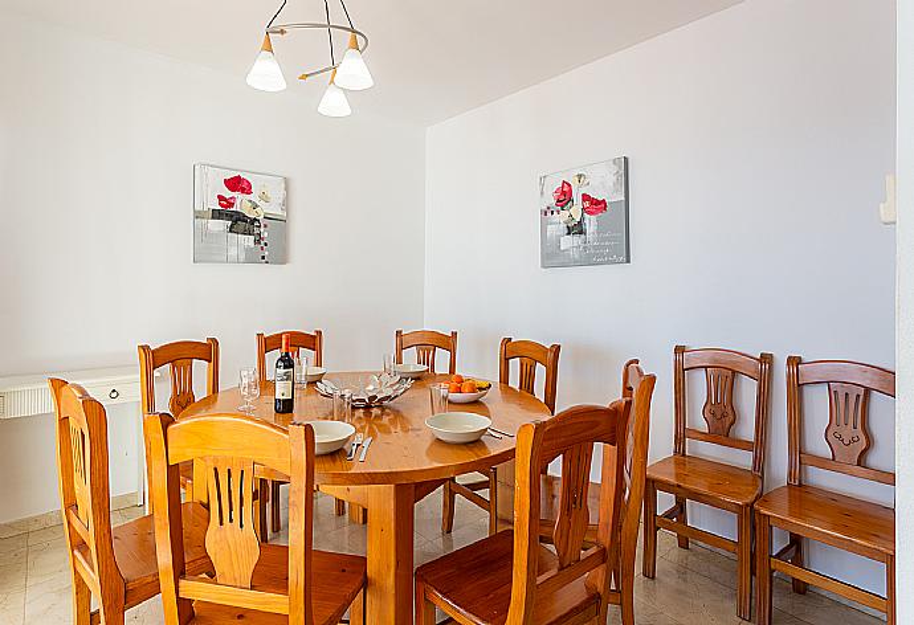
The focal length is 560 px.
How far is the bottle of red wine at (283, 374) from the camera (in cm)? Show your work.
Opposite edges: (284, 333), (284, 414)
True size: about 28.6 cm
Size in the image = 414 - 333 = 81 px
Depth = focal length * true size / size in the image = 560 * 28.6 / 81 = 197.7 cm
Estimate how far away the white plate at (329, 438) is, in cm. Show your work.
Opposite edges: (313, 433), (355, 433)
True size: about 12.8 cm
Size in the image = 355 - 313 = 42 px
Depth = focal length * true size / size in the image = 560 * 12.8 / 42 = 170.7 cm
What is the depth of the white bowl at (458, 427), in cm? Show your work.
Opposite edges: (426, 425), (491, 425)
True size: about 21.4 cm
Size in the image = 491 - 426 = 65 px
Depth = focal length * true size / size in the image = 560 * 21.4 / 65 = 184.4 cm
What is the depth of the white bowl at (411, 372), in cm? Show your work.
Opposite edges: (394, 370), (428, 370)
True size: about 17.0 cm
Size in the image = 428 - 394 = 34 px
Depth = focal length * true size / size in the image = 560 * 17.0 / 34 = 280.0 cm
